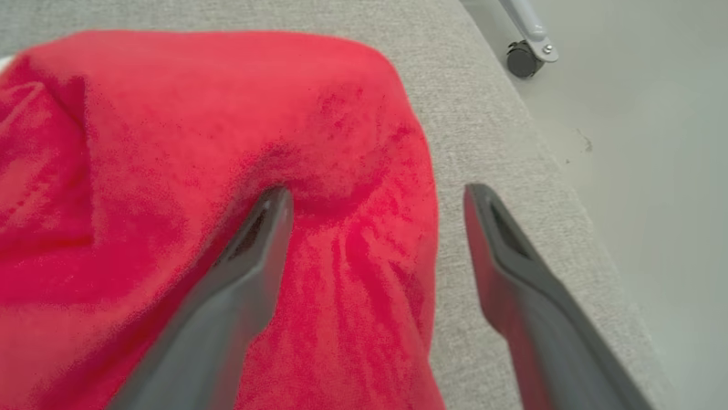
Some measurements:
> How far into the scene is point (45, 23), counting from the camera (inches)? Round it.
I'd say 7 in.
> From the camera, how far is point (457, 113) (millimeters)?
Approximately 217 mm.
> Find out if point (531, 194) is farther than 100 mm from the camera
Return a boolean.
true
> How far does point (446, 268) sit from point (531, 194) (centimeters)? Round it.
About 6 cm apart.
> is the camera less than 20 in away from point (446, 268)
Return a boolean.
true
